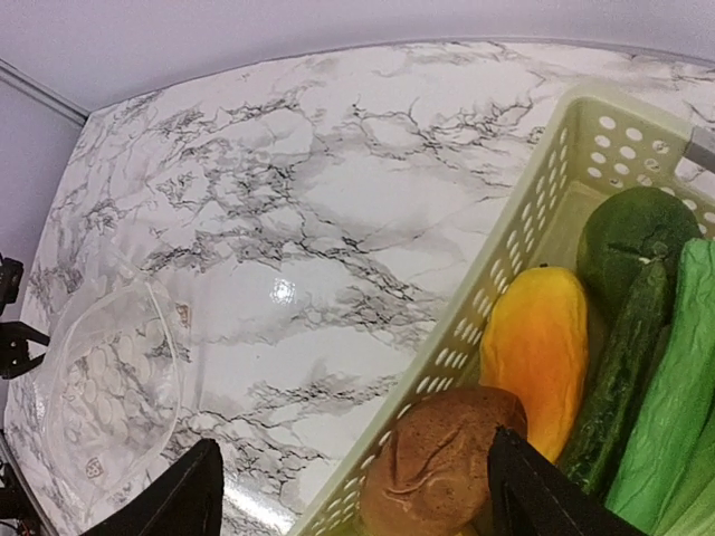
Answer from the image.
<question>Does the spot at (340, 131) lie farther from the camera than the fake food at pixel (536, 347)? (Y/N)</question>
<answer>Y.</answer>
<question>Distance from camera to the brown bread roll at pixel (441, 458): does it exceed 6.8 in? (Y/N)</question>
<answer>N.</answer>
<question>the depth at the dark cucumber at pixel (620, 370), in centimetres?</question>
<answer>12.7 cm from the camera.</answer>
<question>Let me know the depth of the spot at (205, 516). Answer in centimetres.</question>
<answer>It's 8.0 cm away.</answer>
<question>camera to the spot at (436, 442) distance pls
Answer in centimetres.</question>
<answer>The depth is 12.6 cm.</answer>
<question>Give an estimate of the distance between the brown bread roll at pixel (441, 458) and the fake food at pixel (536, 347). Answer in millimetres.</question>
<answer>I get 70 mm.</answer>
